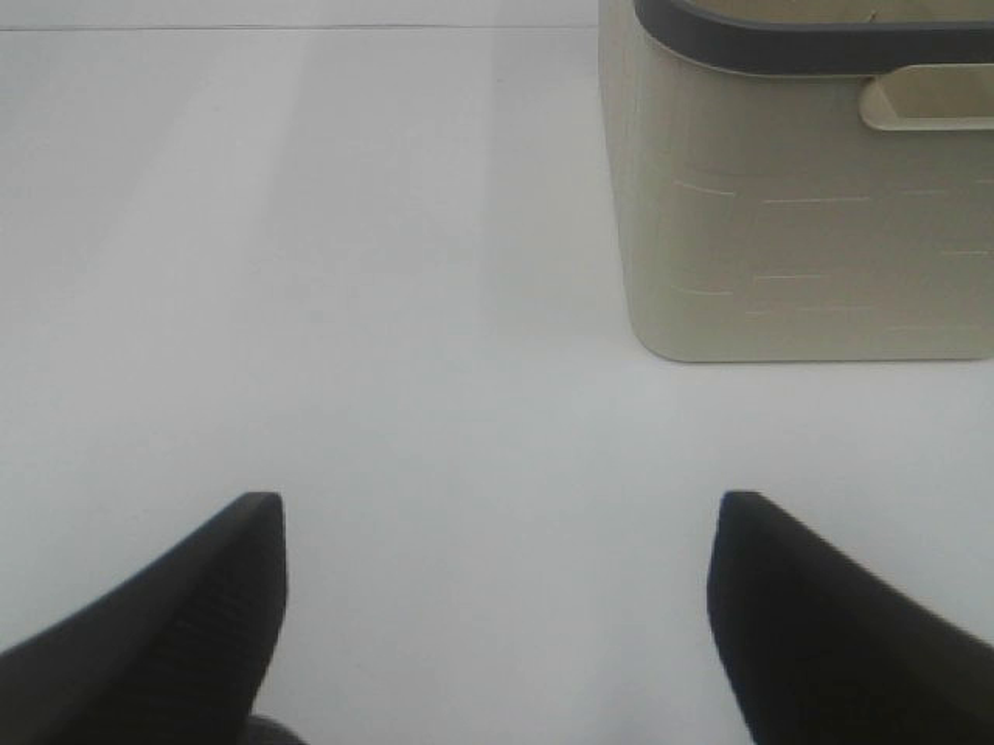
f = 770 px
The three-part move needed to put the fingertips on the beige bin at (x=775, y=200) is 0.114 metres right, 0.016 metres up and 0.206 metres forward.
